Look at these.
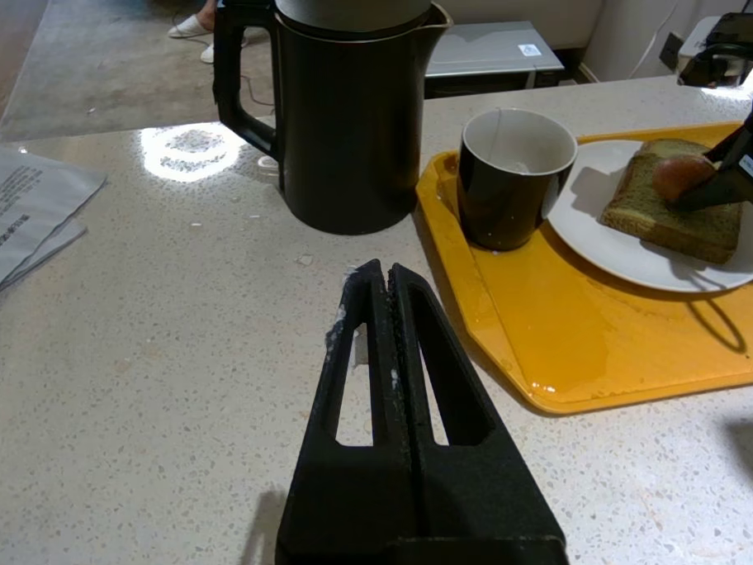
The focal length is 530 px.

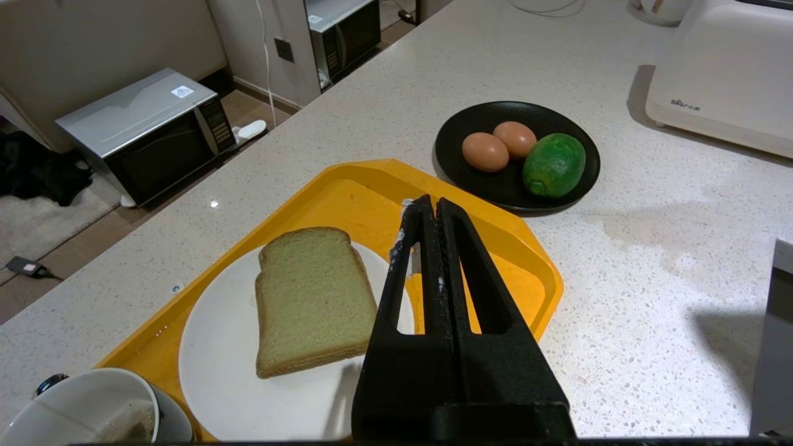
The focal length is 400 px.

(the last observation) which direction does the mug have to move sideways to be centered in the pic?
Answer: Right.
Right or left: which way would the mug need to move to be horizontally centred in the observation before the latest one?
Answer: Left.
